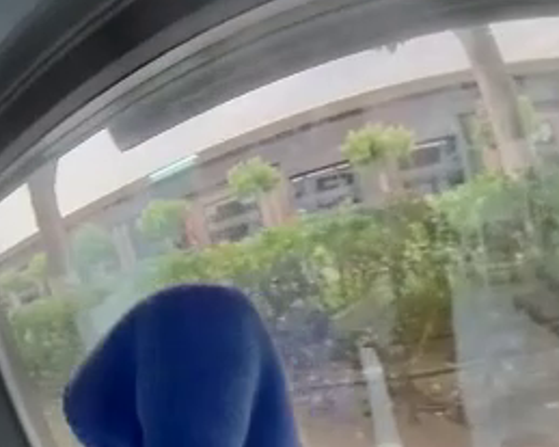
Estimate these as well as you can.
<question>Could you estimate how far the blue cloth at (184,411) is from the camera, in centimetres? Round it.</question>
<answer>8cm</answer>
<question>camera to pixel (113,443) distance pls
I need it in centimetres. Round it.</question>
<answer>8cm</answer>
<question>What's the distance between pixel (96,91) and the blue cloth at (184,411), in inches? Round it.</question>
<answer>7in</answer>
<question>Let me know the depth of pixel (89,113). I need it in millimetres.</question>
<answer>189mm</answer>
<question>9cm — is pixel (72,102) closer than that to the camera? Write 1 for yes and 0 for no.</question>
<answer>0</answer>
